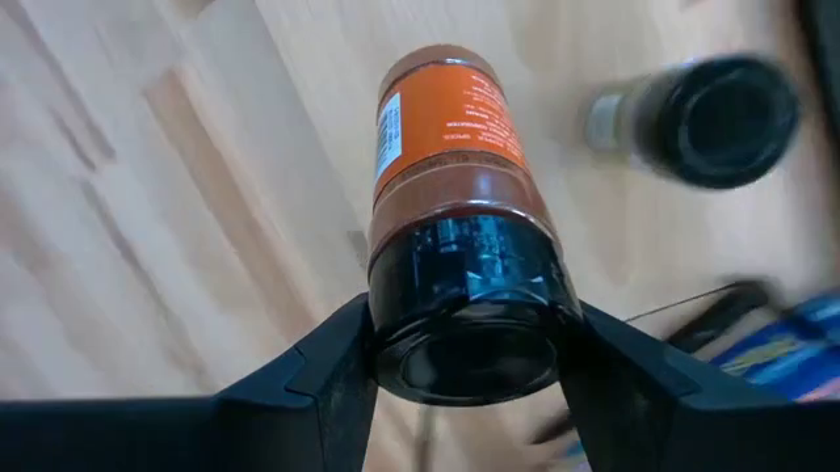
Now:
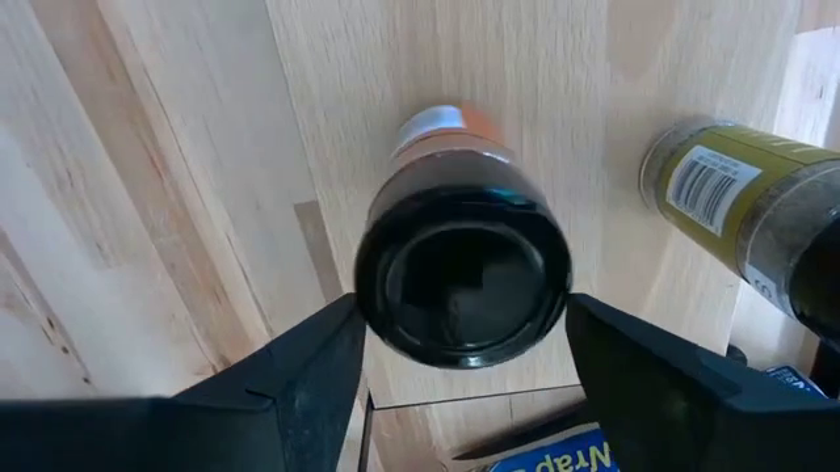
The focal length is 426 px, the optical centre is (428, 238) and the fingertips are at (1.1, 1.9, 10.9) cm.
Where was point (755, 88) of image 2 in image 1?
[640, 54]
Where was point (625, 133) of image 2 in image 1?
[555, 110]
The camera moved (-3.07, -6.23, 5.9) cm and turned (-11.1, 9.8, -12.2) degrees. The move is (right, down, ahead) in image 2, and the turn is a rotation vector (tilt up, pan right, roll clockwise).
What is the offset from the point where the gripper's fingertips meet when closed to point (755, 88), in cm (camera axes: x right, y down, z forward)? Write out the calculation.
Same point in image 1: (640, 54)
Lens distortion: small
Without the rotation = (640, 54) rotated by (11.1, -9.8, 12.2) degrees = (613, 11)
Shift in x = 613 - 755 = -142 px
Pixels from centre = 613 - 428 = 185 px
Depth = (focal length * move right - pixels from centre * move ahead) / shift = (426 * (-3.07) - 185 * 5.9) / (-142) = (-1307.82 - 1091.5) / (-142) = -2399.32 / (-142) = 16.9 cm
Right of the camera = (x - centre x) * depth / focal length = (755 - 428) * 16.9 / 426 = 13.0 cm
Down from the camera = (y - centre y) * depth / focal length = (88 - 238) * 16.9 / 426 = -6.0 cm
Offset = (right, down, depth) - fingertips = (13.0, -6.0, 16.9) - (1.1, 1.9, 10.9) = (11.9, -7.9, 6.0) cm
Between the fingers? no
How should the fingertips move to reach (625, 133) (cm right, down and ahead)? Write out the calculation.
Same point in image 1: (555, 110)
Lens distortion: small
Without the rotation = (555, 110) rotated by (11.1, -9.8, 12.2) degrees = (519, 46)
Shift in x = 519 - 625 = -106 px
Pixels from centre = 519 - 428 = 91 px
Depth = (focal length * move right - pixels from centre * move ahead) / shift = (426 * (-3.07) - 91 * 5.9) / (-106) = (-1307.82 - 536.9) / (-106) = -1844.72 / (-106) = 17.4 cm
Right of the camera = (x - centre x) * depth / focal length = (625 - 428) * 17.4 / 426 = 8.0 cm
Down from the camera = (y - centre y) * depth / focal length = (133 - 238) * 17.4 / 426 = -4.3 cm
Offset = (right, down, depth) - fingertips = (8.0, -4.3, 17.4) - (1.1, 1.9, 10.9) = (6.9, -6.2, 6.5) cm
Between the fingers? no
